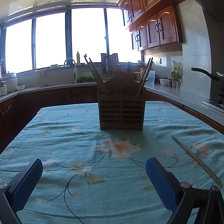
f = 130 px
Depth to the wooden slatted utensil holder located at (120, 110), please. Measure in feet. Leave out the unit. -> 1.3
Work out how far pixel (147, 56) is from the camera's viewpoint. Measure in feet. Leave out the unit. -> 6.8
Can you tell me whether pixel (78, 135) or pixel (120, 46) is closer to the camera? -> pixel (78, 135)
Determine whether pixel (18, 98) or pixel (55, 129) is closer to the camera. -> pixel (55, 129)
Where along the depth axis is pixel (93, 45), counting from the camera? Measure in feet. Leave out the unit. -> 6.1
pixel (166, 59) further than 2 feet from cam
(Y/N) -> Y.
